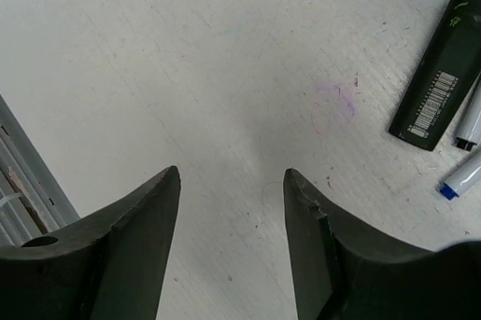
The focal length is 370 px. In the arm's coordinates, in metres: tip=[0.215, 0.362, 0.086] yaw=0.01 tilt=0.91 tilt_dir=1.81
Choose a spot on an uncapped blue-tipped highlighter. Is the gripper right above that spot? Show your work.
Uncapped blue-tipped highlighter: pixel (451, 66)
Spot straight below the gripper: (268, 163)
Offset right in the image ≈ 0.094 m
Offset up in the image ≈ 0.051 m
Image right, in the arm's axes = (cos(yaw), sin(yaw)) = (cos(0.01), sin(0.01)) = (1.000, 0.010)
Image up, in the arm's axes = (-sin(yaw), cos(yaw)) = (-0.010, 1.000)
Move = offset right × image right + offset up × image up = 0.094 × (1.000, 0.010) + 0.051 × (-0.010, 1.000) = (0.093, 0.052) m
New position = tip + move = (0.215, 0.362) + (0.093, 0.052) = (0.308, 0.414) m
Distance to move = √(0.093² + 0.052²) = 0.107 m
Lined up (within 0.02 m)? 0.107 ≥ 0.02, so no
